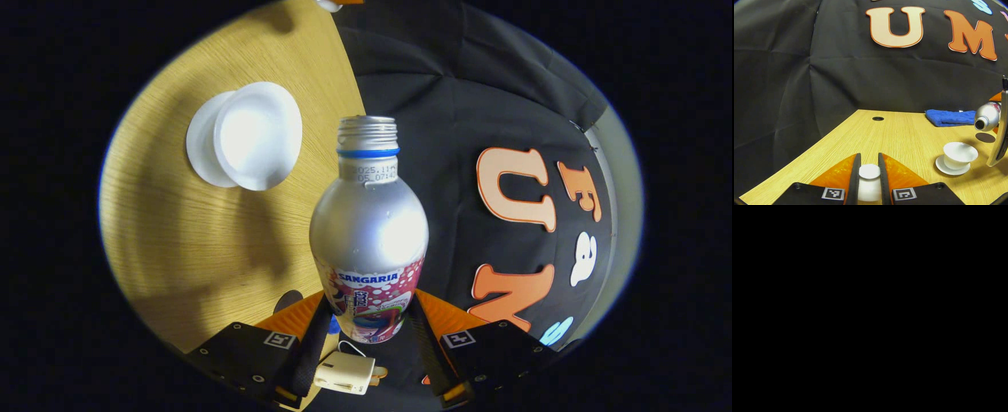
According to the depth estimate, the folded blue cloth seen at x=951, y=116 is 0.497 m from the camera.
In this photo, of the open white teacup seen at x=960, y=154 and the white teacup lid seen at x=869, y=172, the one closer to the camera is the white teacup lid.
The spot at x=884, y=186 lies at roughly 0.075 m from the camera.
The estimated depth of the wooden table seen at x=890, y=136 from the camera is 0.421 m.
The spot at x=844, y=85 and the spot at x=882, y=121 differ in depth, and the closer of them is the spot at x=882, y=121.
